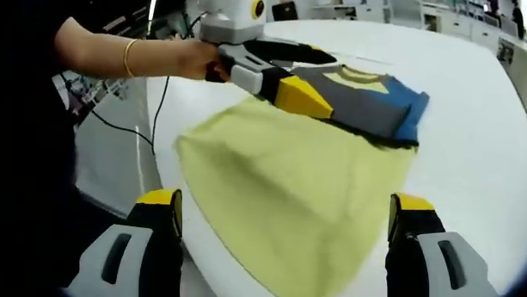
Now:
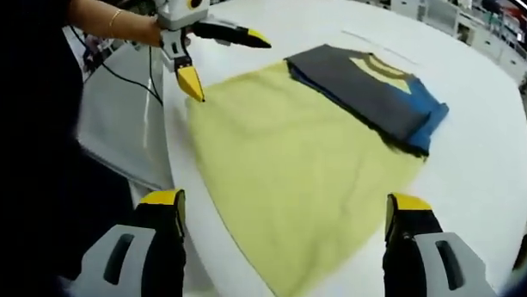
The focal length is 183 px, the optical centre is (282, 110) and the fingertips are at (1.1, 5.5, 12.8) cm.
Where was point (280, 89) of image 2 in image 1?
[261, 116]
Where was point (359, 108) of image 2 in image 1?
[340, 118]
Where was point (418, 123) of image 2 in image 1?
[400, 118]
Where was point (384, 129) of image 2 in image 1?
[369, 131]
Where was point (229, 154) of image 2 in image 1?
[223, 184]
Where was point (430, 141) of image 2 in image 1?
[417, 131]
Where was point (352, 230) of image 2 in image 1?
[357, 233]
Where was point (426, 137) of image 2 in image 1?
[412, 127]
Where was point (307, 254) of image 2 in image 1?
[316, 266]
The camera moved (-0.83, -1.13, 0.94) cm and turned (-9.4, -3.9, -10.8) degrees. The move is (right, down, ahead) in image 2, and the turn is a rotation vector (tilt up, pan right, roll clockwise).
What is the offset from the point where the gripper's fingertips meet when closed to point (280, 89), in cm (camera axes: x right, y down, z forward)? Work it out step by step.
In image 1: (261, 116)
Lens distortion: small
Without the rotation = (261, 116) rotated by (9.4, 3.9, 10.8) degrees = (275, 83)
Shift in y = 83 - 89 = -6 px, too small to triangulate
Estimated depth ≈ 33.2 cm
Right of the camera ≈ -0.2 cm
Down from the camera ≈ -3.8 cm
Offset = (right, down, depth) - fingertips = (-0.2, -3.8, 33.2) - (1.1, 5.5, 12.8) = (-1.3, -9.3, 20.4) cm
Is that point where the fingertips would close? no
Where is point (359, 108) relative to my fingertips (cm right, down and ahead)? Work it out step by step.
In image 1: (340, 118)
Lens distortion: small
Without the rotation = (340, 118) rotated by (9.4, 3.9, 10.8) degrees = (354, 100)
Shift in y = 100 - 108 = -8 px, too small to triangulate
Estimated depth ≈ 27.0 cm
Right of the camera ≈ 12.2 cm
Down from the camera ≈ -0.3 cm
Offset = (right, down, depth) - fingertips = (12.2, -0.3, 27.0) - (1.1, 5.5, 12.8) = (11.1, -5.8, 14.2) cm
Is that point where the fingertips would close? no
